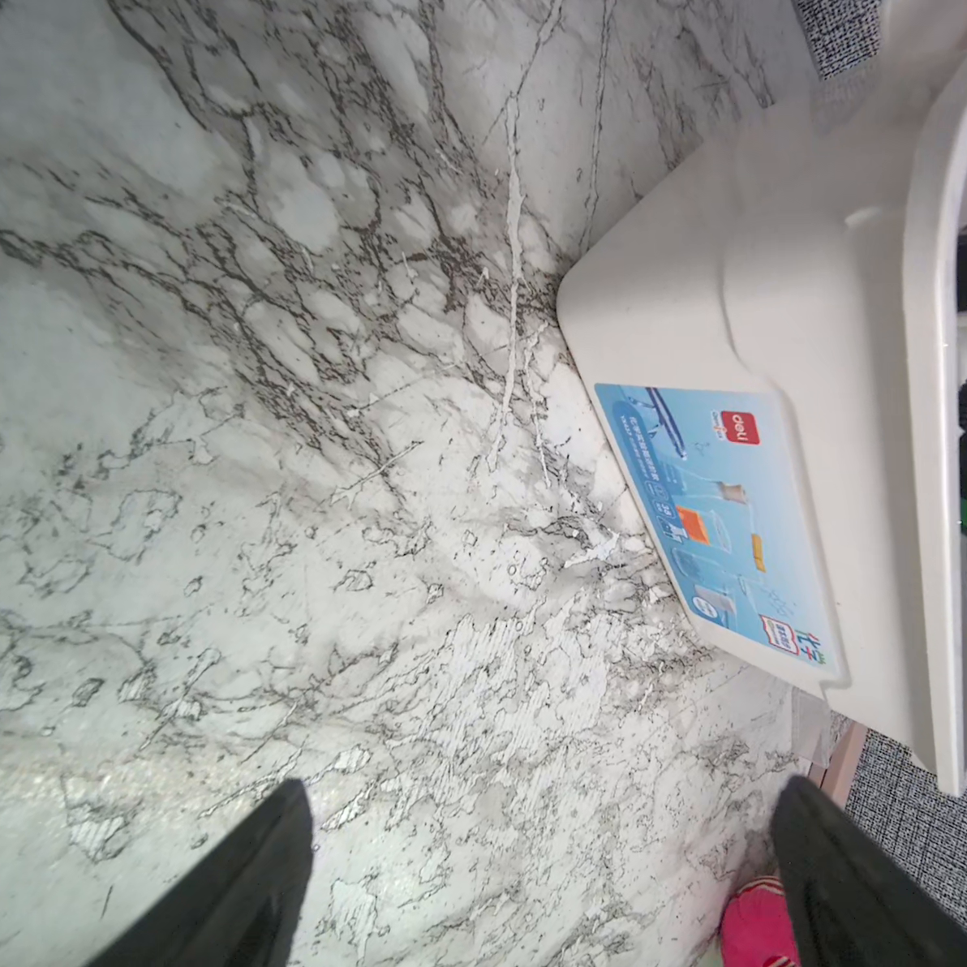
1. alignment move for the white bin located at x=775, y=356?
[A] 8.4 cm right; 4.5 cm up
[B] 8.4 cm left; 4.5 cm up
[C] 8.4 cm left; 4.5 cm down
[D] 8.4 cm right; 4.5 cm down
[A]
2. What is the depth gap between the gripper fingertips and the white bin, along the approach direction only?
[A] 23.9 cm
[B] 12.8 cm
[B]
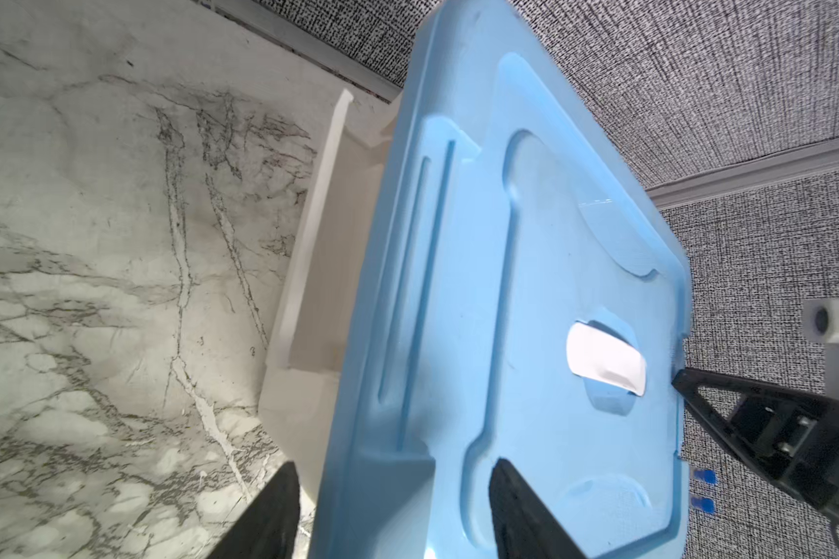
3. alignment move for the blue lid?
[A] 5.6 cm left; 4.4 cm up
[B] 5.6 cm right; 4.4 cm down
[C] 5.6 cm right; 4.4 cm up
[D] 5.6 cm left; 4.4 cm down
[C]
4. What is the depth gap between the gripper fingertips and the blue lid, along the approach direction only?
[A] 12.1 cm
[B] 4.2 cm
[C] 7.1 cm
[C]
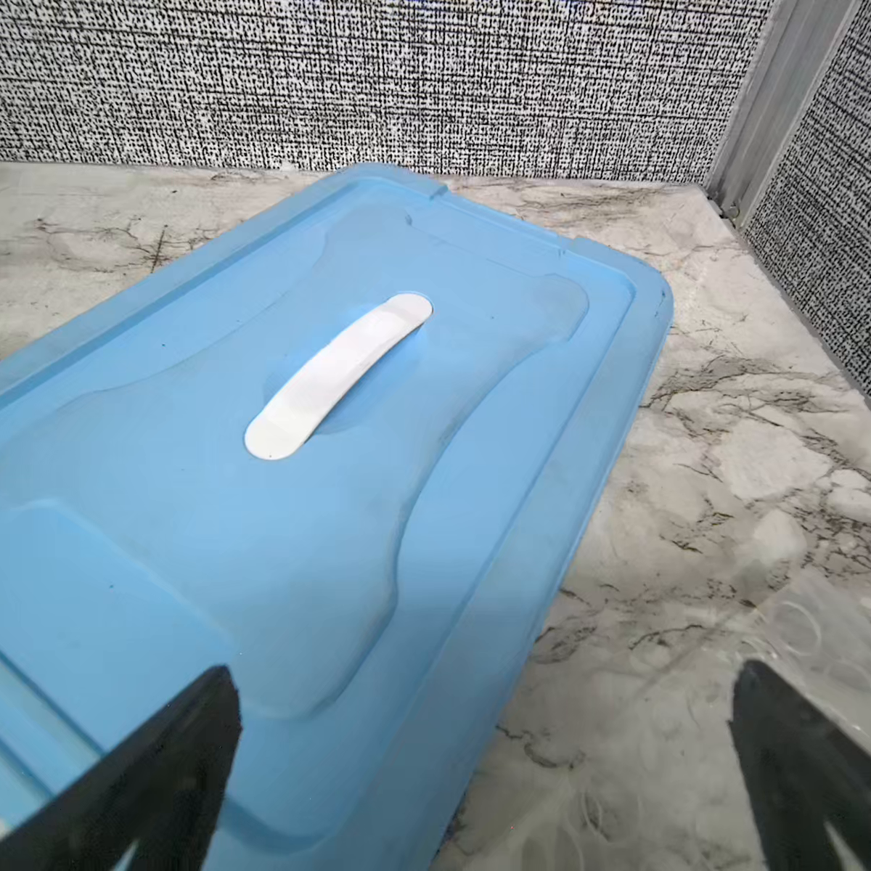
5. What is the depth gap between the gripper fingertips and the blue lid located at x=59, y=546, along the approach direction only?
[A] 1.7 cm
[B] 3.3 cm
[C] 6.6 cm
[C]
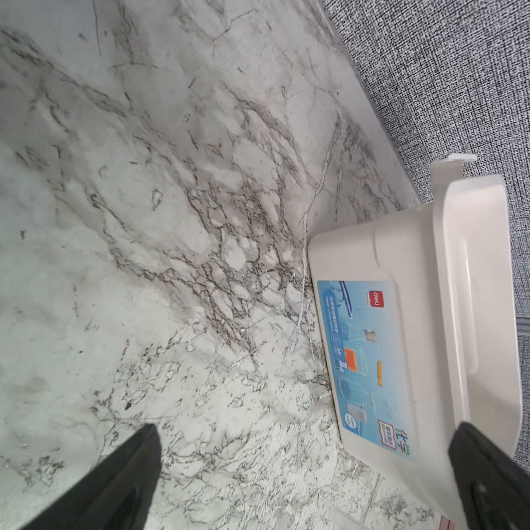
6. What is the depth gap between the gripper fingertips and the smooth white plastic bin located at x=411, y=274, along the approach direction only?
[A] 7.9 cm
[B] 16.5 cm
[B]
